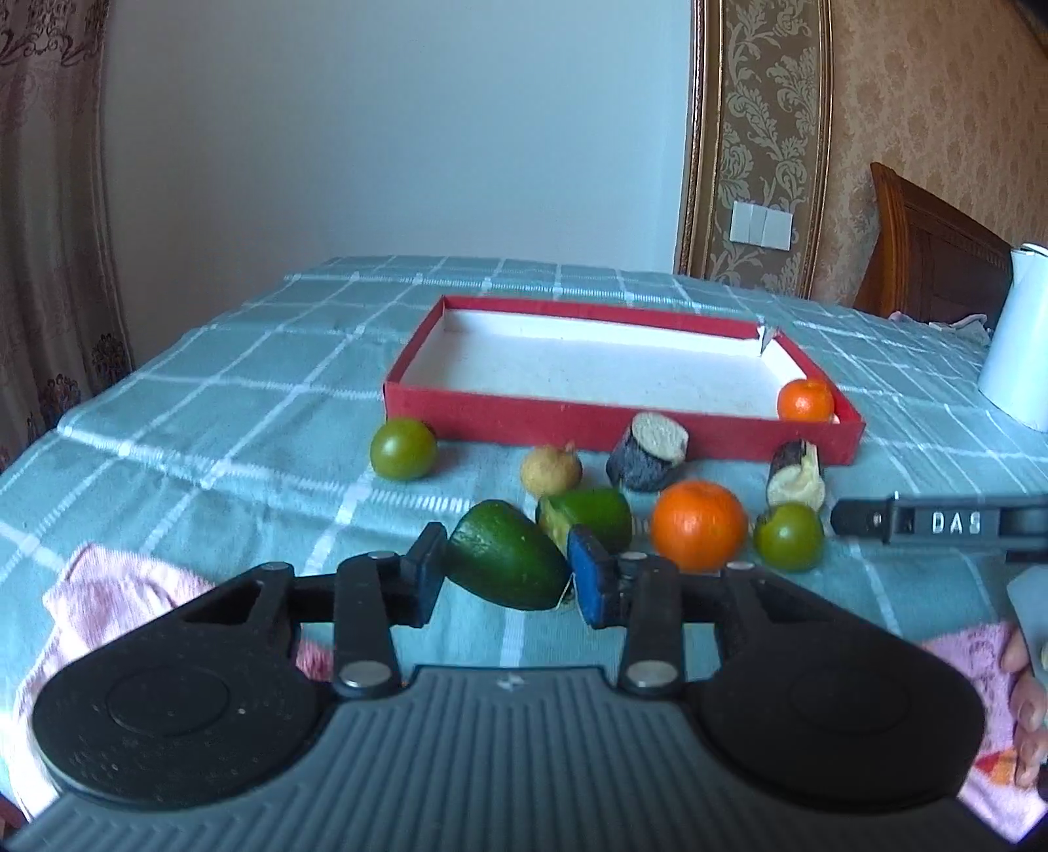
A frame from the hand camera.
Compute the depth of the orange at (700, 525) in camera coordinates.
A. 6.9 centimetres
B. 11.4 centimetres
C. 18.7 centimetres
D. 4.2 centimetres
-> C
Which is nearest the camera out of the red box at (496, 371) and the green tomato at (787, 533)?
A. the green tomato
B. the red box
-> A
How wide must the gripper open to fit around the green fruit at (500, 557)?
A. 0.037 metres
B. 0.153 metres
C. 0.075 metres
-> A
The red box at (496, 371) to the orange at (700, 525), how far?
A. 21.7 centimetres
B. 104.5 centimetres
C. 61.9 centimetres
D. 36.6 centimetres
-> A
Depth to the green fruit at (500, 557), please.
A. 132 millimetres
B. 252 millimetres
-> A
